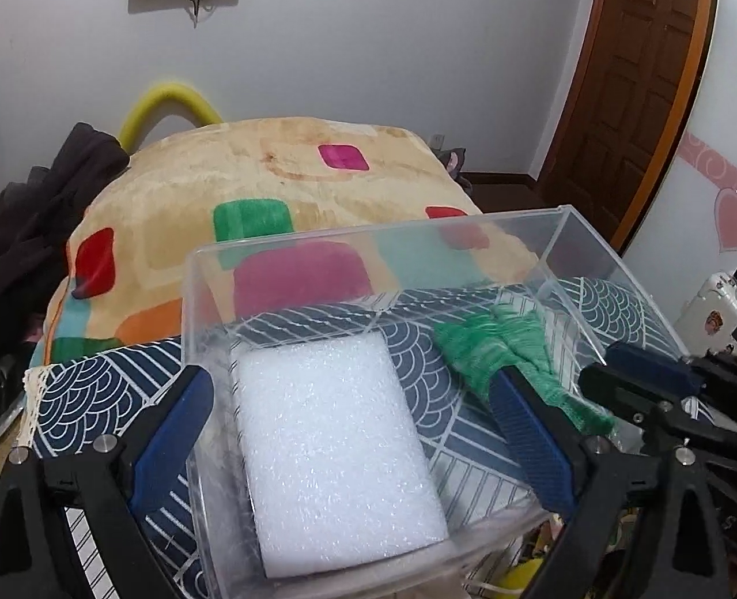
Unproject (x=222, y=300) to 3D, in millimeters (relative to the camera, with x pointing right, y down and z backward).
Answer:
(-79, 1, -181)

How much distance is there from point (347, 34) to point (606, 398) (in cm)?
147.4

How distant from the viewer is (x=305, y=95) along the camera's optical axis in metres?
1.250

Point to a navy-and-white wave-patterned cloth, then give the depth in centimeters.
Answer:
[80, 394], 15.9 centimeters

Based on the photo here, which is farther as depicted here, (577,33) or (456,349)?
(577,33)

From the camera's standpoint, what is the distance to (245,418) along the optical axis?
150 millimetres

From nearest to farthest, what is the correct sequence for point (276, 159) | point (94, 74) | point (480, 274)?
point (480, 274) < point (276, 159) < point (94, 74)

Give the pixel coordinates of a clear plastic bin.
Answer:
[570,240]

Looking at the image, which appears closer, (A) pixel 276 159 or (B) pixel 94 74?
(A) pixel 276 159

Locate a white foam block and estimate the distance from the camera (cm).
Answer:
(333,452), 14.5 cm

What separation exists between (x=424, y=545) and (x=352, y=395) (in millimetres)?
79

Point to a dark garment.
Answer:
(40, 233)

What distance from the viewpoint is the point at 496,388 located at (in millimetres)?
109

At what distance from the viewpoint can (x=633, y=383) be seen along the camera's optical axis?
11.7 cm

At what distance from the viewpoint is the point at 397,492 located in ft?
0.447

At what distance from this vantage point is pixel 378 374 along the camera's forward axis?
173 mm

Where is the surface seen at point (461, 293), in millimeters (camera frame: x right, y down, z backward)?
(67, -4, -250)

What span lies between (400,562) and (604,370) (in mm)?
119

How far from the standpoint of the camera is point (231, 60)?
3.344 ft

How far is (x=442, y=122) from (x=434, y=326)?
1673 mm

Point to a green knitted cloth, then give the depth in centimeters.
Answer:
(500, 354), 18.9 centimeters

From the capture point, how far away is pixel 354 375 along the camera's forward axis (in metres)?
0.171

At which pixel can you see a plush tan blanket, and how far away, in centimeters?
[265, 169], 52.0 centimeters
